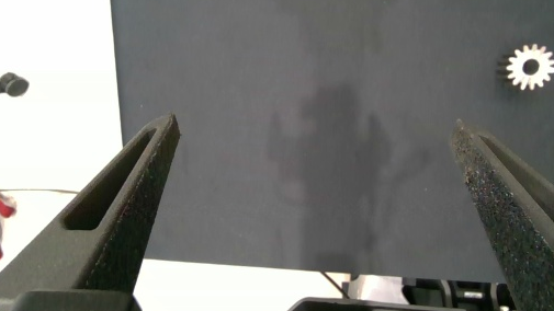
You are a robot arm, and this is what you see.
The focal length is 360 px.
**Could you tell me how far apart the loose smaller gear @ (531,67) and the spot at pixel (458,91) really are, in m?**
Somewhere around 0.067 m.

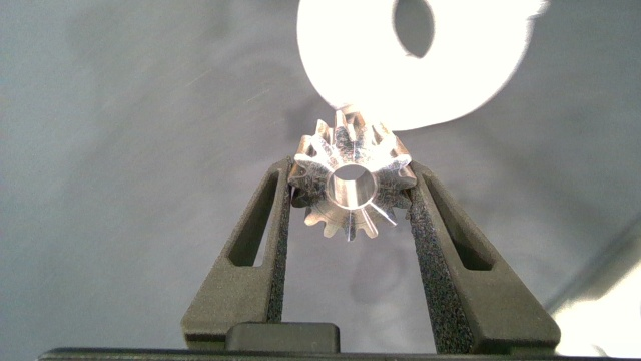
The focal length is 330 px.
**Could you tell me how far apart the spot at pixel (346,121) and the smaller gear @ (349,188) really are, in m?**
Somewhere around 0.024 m.

